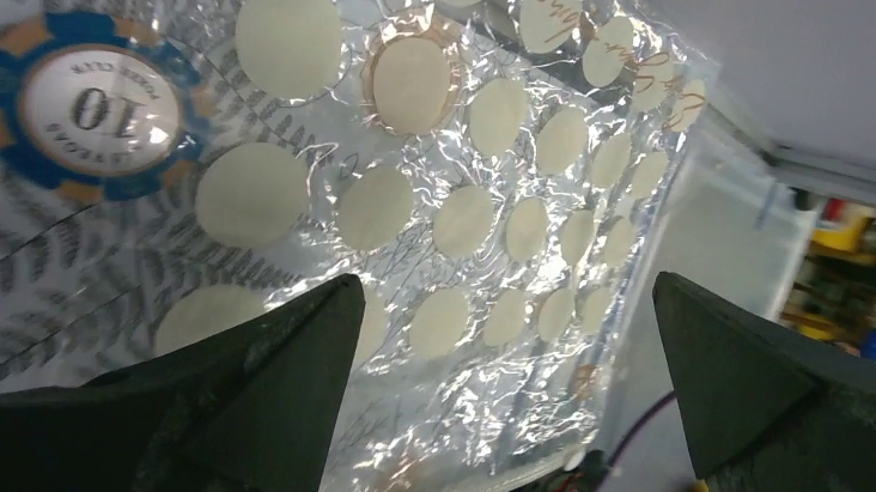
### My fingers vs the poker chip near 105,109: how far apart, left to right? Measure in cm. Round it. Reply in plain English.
The lateral move that lines the hand up with the poker chip near 105,109 is 9 centimetres to the left.

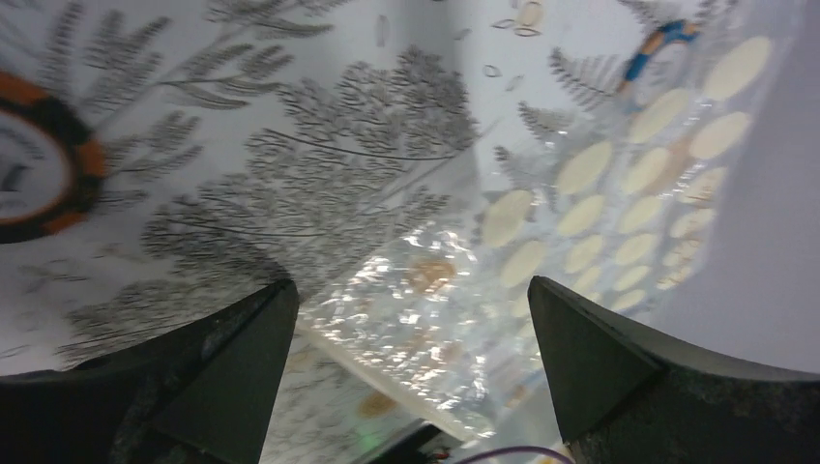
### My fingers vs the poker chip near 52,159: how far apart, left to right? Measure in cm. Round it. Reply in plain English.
The lateral move that lines the hand up with the poker chip near 52,159 is 8 centimetres to the left.

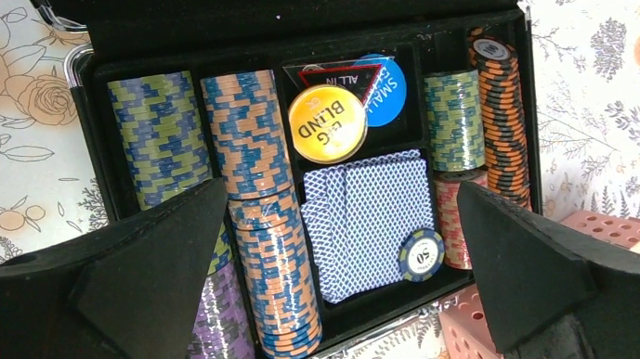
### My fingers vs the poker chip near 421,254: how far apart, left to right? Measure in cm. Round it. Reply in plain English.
The lateral move that lines the hand up with the poker chip near 421,254 is 6 centimetres to the right.

